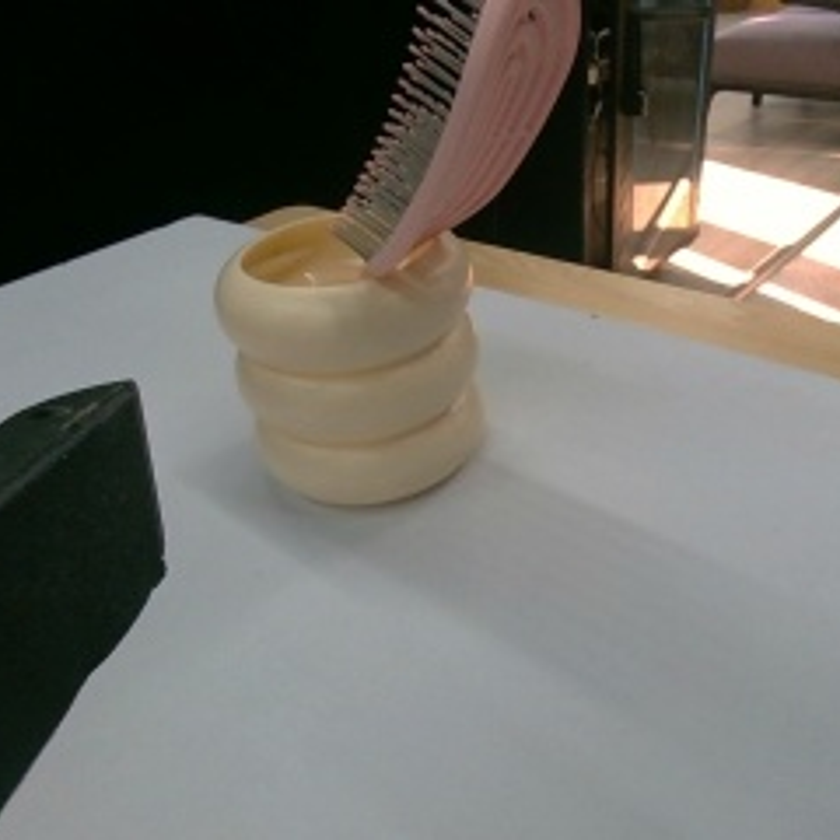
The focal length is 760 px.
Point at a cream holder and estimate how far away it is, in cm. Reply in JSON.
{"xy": [358, 348], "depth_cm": 27.7}
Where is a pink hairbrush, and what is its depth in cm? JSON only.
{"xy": [491, 47], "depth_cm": 20.1}
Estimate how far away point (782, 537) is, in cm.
29.0
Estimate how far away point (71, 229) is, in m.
1.143
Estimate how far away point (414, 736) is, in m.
0.232
